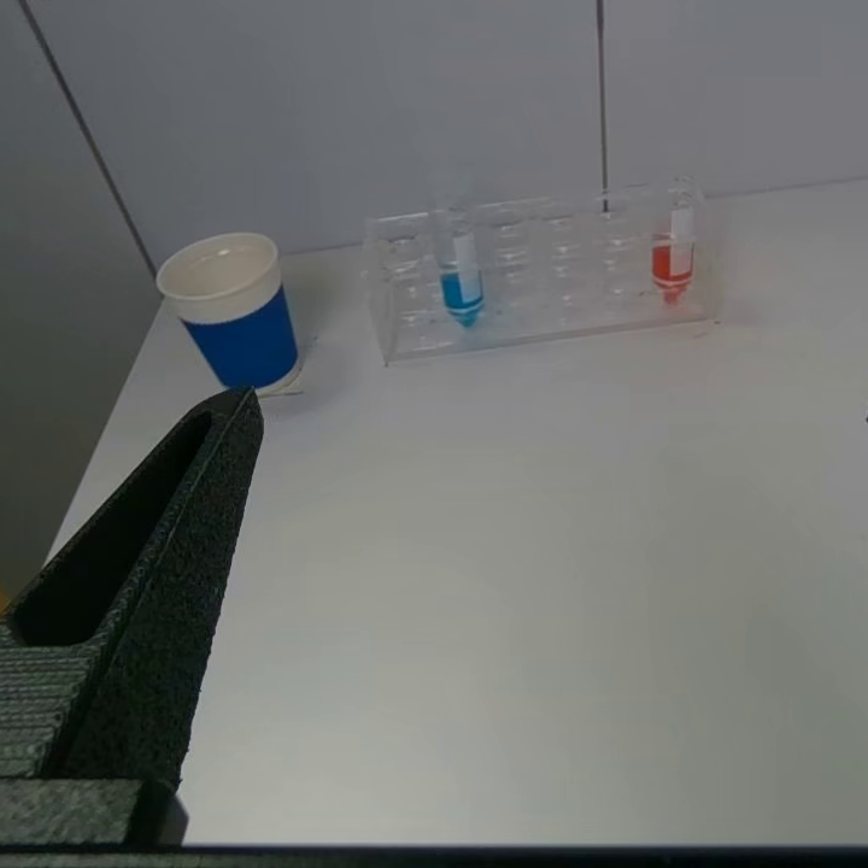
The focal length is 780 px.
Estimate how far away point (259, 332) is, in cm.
50.5
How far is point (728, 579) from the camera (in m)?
0.388
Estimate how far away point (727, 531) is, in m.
0.408
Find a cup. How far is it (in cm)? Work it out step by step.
Pixel: (221, 279)
Endpoints: (185, 326), (288, 305)
Size in pixels = √((288 - 185)² + (326 - 305)²) = 105 px
Real size ≈ 6.5 cm
Distance from the camera = focal length × real size / size in pixels = 780 × 6.5 / 105 = 48.3 cm
